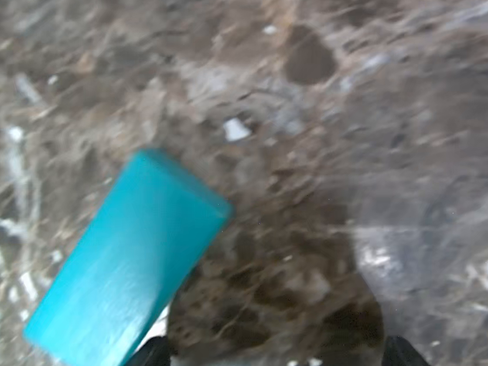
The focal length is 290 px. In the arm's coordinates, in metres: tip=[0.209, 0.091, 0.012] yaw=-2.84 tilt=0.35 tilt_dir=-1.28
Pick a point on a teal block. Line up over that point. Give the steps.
Teal block: pixel (158, 222)
Going straight down, the gripper lands at: (276, 335)
Offset right in the picture ≈ -0.033 m
Offset up in the picture ≈ 0.042 m
Picture right, in the arm's axes = (cos(yaw), sin(yaw)) = (cos(-2.84), sin(-2.84)) = (-0.955, -0.297)
Picture up, in the arm's axes = (-sin(yaw), cos(yaw)) = (0.297, -0.955)
Move = offset right · picture right + offset up · picture up = -0.033 · (-0.955, -0.297) + 0.042 · (0.297, -0.955) = (0.044, -0.030) m
Target = tip + move = (0.209, 0.091) + (0.044, -0.030) = (0.253, 0.061) m
Distance to move = √(0.044² + (-0.030)²) = 0.053 m
Lined up to begin with (within 0.02 m)? 0.053 ≥ 0.02, so no
